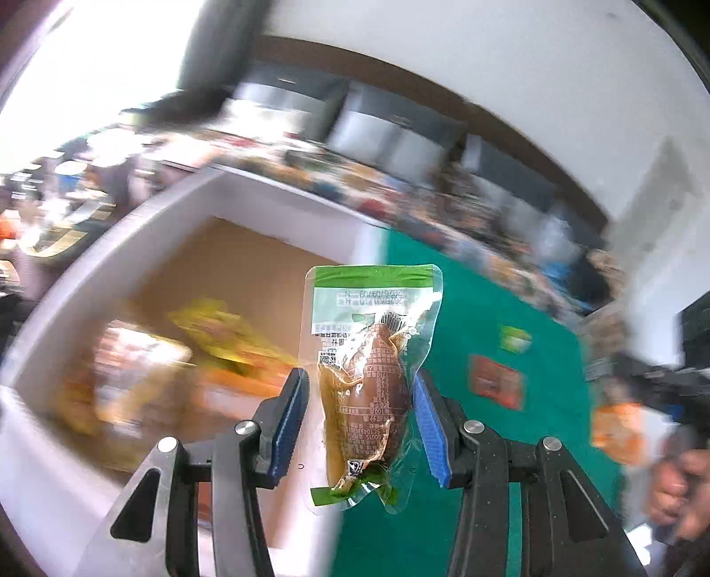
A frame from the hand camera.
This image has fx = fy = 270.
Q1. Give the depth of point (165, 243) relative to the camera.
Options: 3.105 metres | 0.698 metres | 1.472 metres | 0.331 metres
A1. 0.331 metres

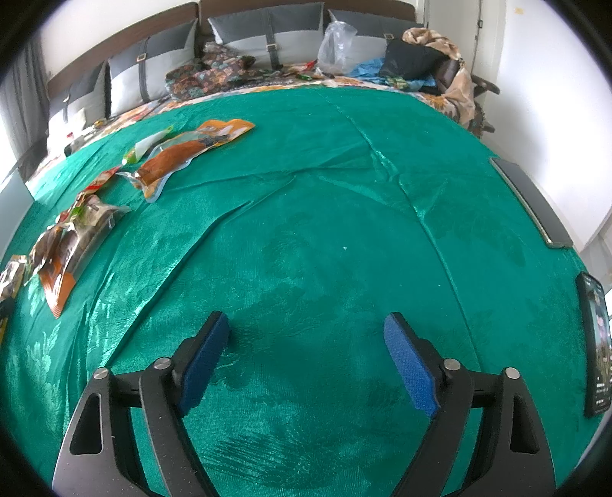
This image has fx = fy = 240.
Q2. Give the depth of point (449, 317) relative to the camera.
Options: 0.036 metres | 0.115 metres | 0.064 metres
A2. 0.115 metres

